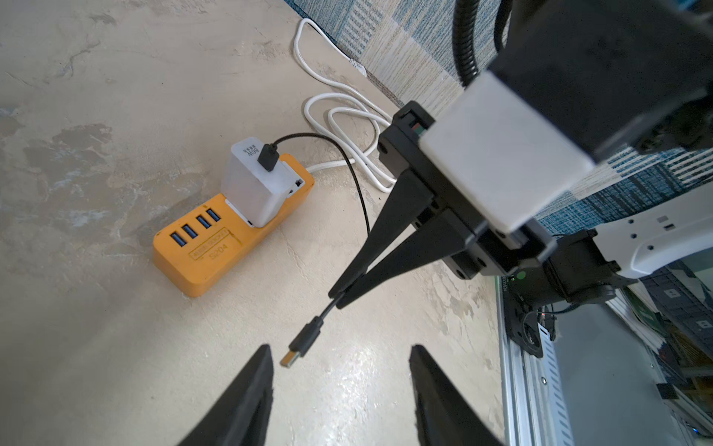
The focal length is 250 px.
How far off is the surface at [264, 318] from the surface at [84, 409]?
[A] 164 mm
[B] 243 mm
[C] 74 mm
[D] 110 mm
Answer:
D
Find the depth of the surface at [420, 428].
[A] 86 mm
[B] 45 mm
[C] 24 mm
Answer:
A
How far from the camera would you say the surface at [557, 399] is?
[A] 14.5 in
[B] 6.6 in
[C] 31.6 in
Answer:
A
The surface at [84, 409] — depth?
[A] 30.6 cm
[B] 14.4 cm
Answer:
B
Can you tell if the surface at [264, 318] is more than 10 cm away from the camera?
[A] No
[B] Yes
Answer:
B
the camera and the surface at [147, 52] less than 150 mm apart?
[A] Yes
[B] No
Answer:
B
